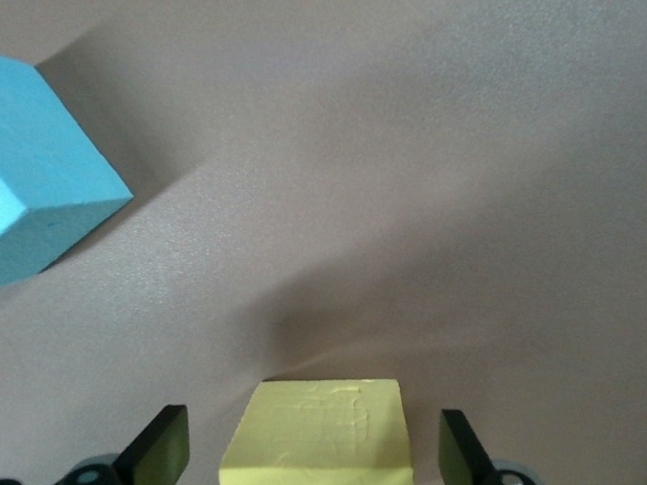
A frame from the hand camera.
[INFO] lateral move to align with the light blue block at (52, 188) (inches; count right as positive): -3.2
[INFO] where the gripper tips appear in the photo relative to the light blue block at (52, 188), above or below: below
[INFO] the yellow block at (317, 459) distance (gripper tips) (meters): 0.022
